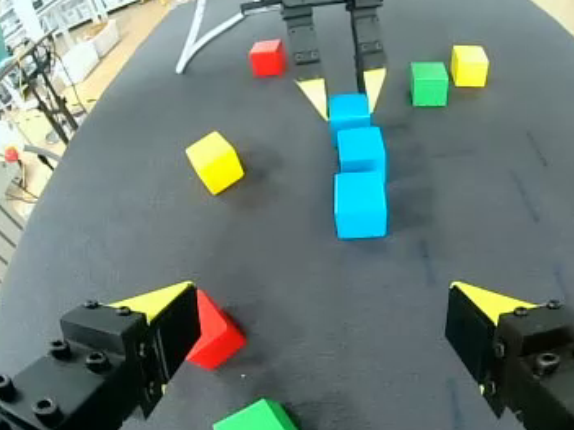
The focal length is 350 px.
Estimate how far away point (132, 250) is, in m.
0.225
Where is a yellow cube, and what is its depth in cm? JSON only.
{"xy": [214, 158], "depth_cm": 23.9}
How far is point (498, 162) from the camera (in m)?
0.245
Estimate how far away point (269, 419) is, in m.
0.119
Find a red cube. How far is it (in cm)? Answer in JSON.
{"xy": [268, 52], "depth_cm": 34.4}
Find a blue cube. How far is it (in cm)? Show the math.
Location: (359, 191)
Endpoints: (361, 171), (361, 236)
Apparent size = 236 − 171 = 65 px
Physical size ≈ 4.0 cm
Depth = focal length × physical size / apparent size = 350 × 4.0 / 65 = 21.5 cm
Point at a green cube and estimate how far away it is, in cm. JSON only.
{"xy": [431, 80], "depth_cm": 27.9}
